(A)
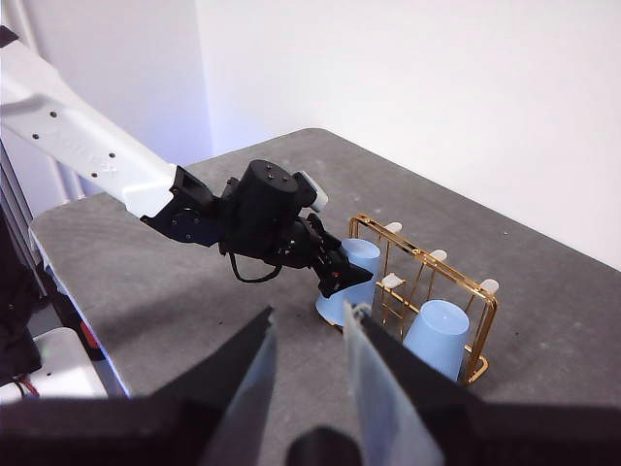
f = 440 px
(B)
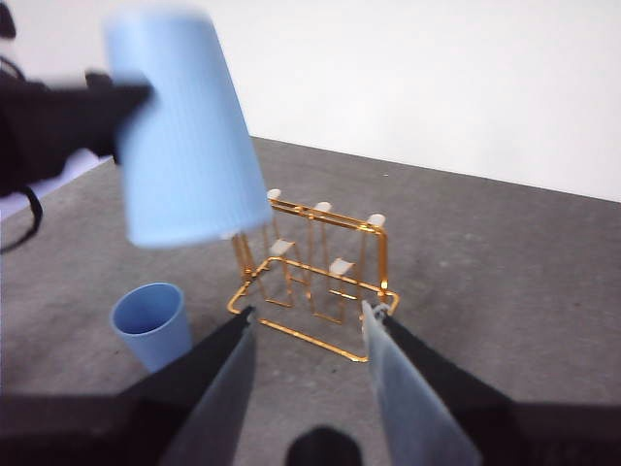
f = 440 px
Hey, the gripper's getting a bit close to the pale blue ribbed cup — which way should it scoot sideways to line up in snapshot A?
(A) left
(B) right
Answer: (B) right
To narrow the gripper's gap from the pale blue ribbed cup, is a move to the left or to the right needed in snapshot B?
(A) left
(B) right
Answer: (A) left
